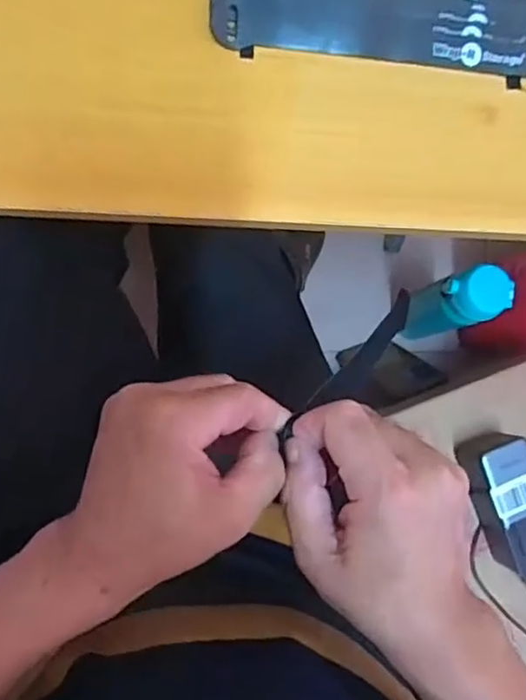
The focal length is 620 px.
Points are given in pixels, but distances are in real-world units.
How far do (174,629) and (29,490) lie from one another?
171 mm

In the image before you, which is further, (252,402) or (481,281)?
(481,281)

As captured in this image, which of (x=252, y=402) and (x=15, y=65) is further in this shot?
(x=15, y=65)

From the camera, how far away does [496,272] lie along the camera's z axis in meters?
0.671

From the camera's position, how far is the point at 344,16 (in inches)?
14.88

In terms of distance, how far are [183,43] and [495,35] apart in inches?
7.39

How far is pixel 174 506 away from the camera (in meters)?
0.275

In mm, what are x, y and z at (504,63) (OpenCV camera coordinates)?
(146, -173, 383)

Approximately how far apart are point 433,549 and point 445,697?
0.071 meters

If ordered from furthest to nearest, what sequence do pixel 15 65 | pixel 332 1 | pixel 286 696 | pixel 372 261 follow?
pixel 372 261, pixel 332 1, pixel 15 65, pixel 286 696

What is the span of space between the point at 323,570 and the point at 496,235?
22.7cm

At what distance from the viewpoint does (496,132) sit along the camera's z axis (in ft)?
1.273

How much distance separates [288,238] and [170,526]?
22.30 inches

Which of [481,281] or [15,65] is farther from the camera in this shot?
[481,281]

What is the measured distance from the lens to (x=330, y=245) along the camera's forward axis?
88.3 cm

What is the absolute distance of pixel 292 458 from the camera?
0.312 meters

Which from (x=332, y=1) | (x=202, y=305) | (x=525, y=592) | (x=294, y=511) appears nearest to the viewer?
(x=294, y=511)

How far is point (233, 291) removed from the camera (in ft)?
1.714

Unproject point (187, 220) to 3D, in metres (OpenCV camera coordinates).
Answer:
(-0.044, -0.075, 0.362)

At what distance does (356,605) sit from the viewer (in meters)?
0.284

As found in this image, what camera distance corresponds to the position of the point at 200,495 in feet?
0.915

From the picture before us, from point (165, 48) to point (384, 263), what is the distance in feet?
1.894

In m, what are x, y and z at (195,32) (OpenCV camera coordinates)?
(-0.039, -0.182, 0.361)
